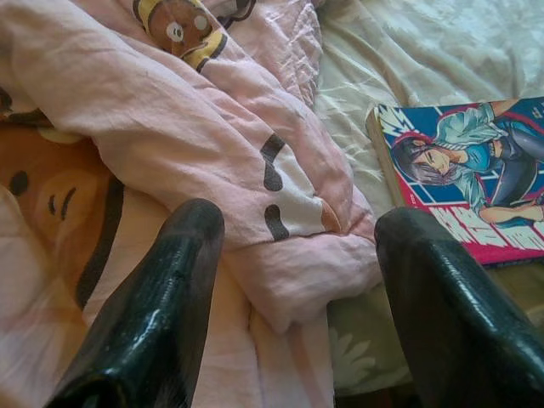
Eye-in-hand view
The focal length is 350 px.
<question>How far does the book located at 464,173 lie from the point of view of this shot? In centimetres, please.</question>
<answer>29</answer>
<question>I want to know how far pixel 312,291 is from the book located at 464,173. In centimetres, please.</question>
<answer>19</answer>
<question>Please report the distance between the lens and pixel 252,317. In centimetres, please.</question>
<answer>18</answer>
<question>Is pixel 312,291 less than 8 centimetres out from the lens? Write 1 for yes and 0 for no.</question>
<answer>0</answer>
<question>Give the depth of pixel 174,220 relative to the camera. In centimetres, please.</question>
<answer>9</answer>
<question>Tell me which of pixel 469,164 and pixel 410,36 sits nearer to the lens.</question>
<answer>pixel 469,164</answer>
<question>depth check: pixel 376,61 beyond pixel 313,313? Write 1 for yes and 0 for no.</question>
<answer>1</answer>
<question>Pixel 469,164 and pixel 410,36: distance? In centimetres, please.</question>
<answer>18</answer>
